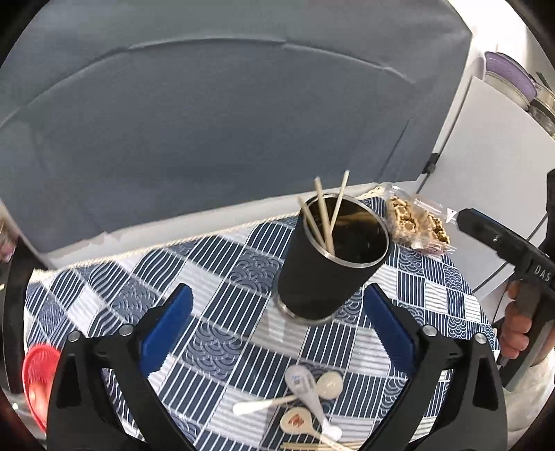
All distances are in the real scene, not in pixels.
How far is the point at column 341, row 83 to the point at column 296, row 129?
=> 12.0 centimeters
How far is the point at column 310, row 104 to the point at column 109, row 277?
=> 45.5 centimeters
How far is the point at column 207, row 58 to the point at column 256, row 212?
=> 30.8 centimeters
